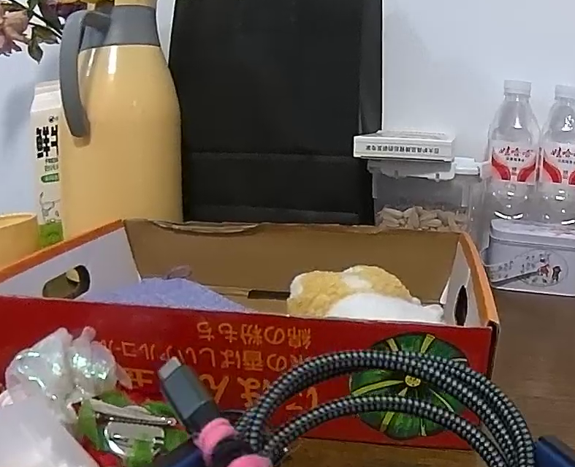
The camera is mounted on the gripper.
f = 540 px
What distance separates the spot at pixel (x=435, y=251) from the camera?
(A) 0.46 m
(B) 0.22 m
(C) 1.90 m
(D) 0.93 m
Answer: (A)
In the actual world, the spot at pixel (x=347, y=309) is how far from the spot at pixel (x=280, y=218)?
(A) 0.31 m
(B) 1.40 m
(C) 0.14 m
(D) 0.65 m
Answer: (A)
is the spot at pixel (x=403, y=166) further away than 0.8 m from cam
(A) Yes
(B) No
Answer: (B)
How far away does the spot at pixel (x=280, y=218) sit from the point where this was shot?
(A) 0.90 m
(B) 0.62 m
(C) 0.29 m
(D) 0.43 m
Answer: (B)
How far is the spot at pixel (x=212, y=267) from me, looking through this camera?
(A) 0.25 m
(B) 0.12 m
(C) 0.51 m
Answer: (C)
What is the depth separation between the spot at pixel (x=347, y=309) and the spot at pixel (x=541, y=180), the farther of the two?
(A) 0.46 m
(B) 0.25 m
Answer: (B)
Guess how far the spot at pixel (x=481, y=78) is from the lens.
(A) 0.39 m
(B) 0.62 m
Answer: (B)
